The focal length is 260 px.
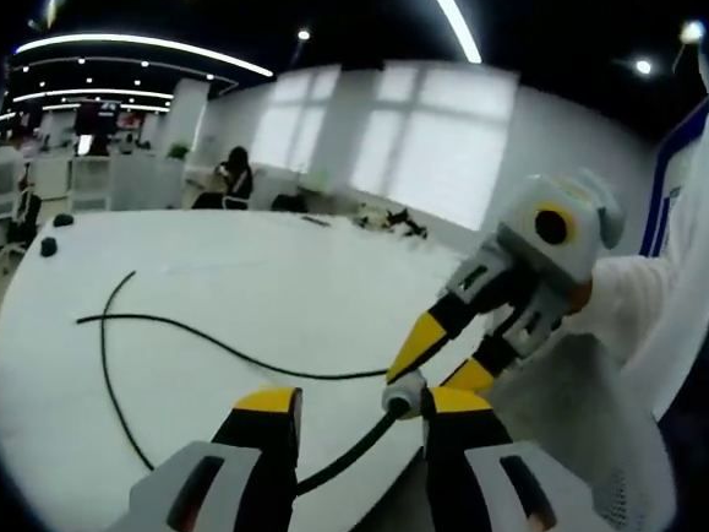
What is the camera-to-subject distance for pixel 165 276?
0.463 m

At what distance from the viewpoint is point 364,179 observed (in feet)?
9.321

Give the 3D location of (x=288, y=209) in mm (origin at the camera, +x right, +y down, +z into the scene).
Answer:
(-449, -387, 1692)

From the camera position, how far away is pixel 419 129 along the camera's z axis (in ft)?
7.951

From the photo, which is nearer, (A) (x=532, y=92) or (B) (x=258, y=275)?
(B) (x=258, y=275)

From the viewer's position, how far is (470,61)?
1796 millimetres

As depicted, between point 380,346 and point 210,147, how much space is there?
605.3 cm

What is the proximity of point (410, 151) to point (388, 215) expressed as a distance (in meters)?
1.101

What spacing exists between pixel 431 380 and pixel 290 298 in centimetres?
33.8

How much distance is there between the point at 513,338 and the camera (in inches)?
5.42

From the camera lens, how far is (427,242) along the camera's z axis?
1.955 meters

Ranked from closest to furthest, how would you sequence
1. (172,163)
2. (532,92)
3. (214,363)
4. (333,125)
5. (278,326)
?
(214,363), (278,326), (172,163), (532,92), (333,125)

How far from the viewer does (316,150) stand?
317.2cm

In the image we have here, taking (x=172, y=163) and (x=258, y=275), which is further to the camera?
(x=172, y=163)

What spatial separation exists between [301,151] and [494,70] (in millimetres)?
2675

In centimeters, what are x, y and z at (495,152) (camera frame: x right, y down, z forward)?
(133.7, -109.3, 204.7)

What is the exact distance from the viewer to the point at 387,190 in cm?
271.0
